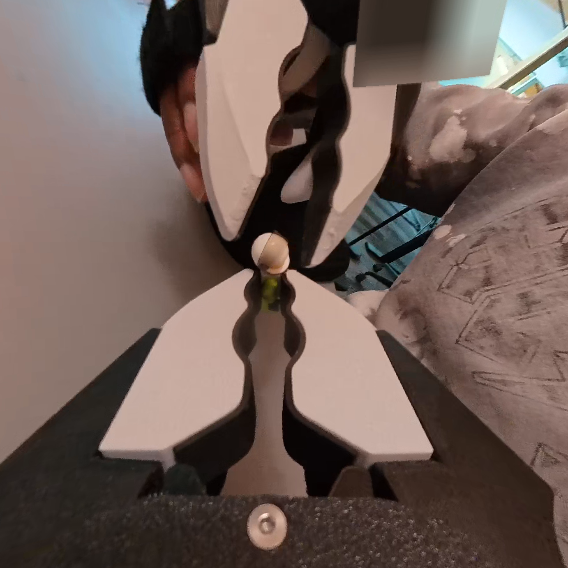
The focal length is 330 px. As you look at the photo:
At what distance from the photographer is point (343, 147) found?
122 mm

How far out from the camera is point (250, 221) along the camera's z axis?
26.6cm

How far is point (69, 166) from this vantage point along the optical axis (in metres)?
0.19

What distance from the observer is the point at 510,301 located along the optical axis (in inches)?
9.69

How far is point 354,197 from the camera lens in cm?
12.3

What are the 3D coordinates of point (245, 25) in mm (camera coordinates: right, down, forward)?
(-12, -79, 105)

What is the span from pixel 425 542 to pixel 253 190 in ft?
0.30

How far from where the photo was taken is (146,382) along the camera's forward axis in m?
0.07

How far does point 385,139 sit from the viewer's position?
134 millimetres

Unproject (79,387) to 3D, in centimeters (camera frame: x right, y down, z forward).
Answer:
(-8.9, 4.5, 13.8)

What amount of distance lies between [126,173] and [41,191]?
0.06m

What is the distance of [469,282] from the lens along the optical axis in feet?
0.89

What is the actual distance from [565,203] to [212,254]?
26.4 centimetres

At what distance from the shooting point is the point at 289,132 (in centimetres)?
18.2

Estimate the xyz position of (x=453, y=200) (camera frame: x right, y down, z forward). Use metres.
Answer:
(0.178, -0.087, 0.362)

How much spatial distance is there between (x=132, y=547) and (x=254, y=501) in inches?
0.71

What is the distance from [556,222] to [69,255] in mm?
322

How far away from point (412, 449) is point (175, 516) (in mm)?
45
